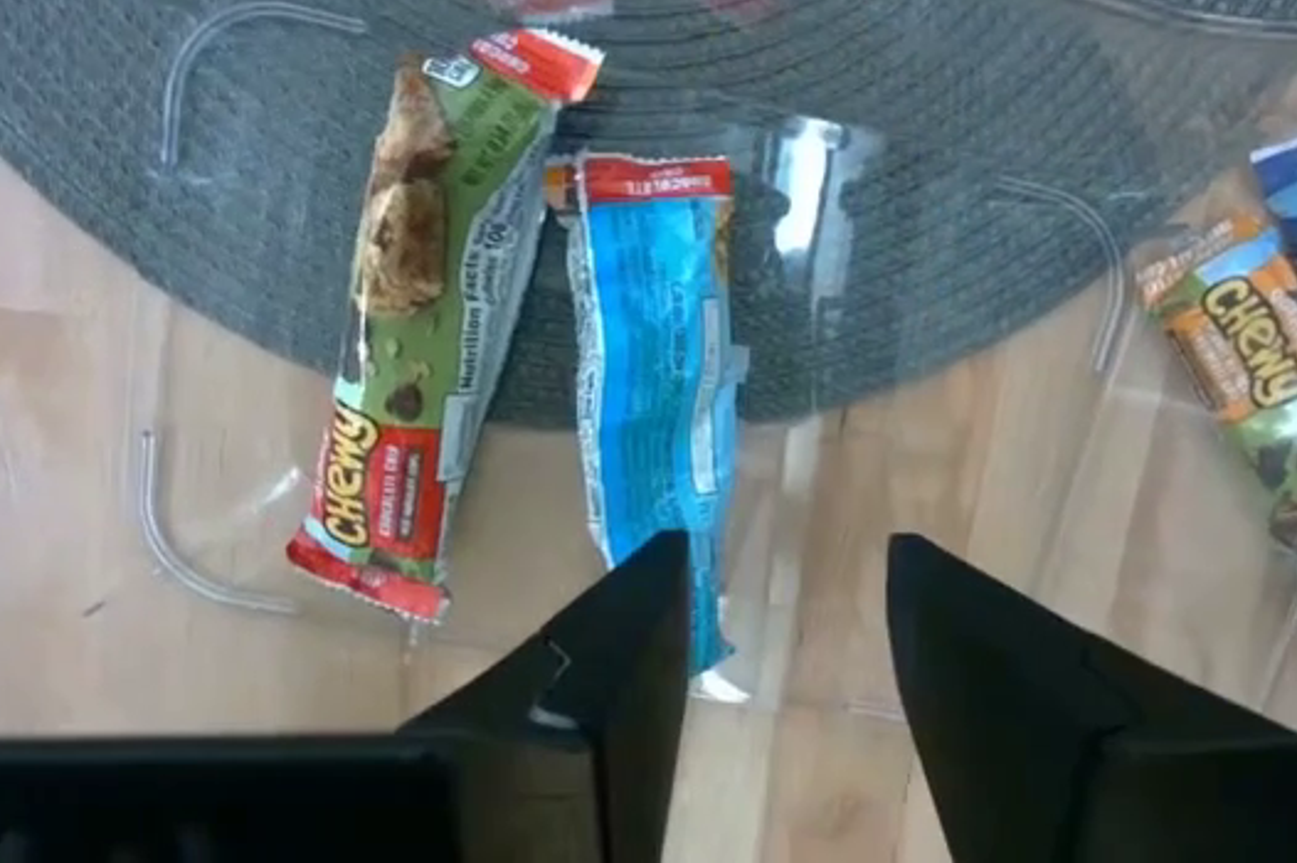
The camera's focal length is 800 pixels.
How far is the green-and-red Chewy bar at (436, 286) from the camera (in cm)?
16.7
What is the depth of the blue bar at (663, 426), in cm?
17.5
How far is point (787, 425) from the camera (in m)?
0.195
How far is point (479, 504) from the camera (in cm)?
19.1
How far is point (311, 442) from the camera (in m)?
0.186
